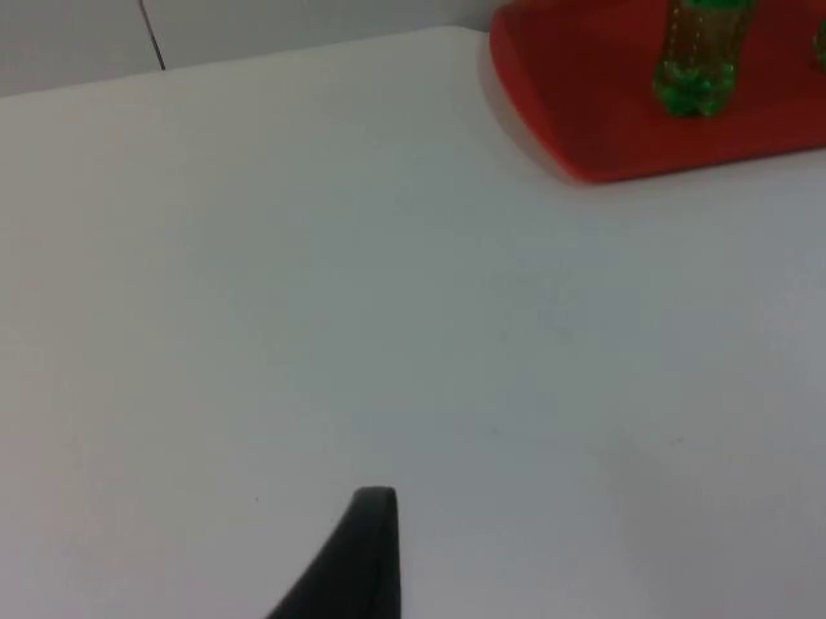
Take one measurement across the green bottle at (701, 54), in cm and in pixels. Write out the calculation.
Physical size ≈ 5.6 cm
Endpoints: (663, 47), (737, 62)
Size in pixels = √((737 − 663)² + (62 − 47)²) = 76 px
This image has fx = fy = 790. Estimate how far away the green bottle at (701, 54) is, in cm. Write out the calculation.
Depth = focal length × physical size / size in pixels = 790 × 5.6 / 76 = 58.2 cm
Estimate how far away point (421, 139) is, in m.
0.65
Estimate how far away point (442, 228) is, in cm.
57.9
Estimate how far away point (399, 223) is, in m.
0.58
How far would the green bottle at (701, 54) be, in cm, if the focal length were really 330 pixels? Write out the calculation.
Depth = focal length × physical size / size in pixels = 330 × 5.6 / 76 = 24.3 cm
